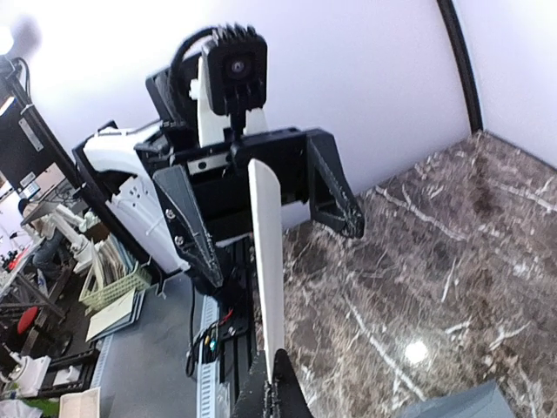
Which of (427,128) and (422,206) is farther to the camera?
(427,128)

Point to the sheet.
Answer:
(268,262)

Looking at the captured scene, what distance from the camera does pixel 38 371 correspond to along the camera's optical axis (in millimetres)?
657

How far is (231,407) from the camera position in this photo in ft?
1.355

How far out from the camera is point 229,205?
0.697 feet

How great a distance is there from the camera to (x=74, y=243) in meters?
1.147

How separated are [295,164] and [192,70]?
11.7 cm

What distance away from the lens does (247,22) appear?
537 millimetres

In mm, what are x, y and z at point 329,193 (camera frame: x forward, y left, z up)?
(206, -41, 11)

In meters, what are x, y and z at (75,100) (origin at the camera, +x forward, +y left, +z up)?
(0.564, 0.456, 0.255)

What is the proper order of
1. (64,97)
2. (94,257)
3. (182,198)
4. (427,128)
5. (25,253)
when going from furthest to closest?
(25,253) → (94,257) → (427,128) → (64,97) → (182,198)

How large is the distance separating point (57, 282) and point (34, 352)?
3.190 feet

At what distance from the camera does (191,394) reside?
0.467m

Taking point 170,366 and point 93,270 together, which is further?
point 93,270

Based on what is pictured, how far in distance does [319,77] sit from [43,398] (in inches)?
46.66

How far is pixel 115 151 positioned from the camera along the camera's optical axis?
1.228ft

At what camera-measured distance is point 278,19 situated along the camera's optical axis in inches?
21.25

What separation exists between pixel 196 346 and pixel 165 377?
9.7 centimetres
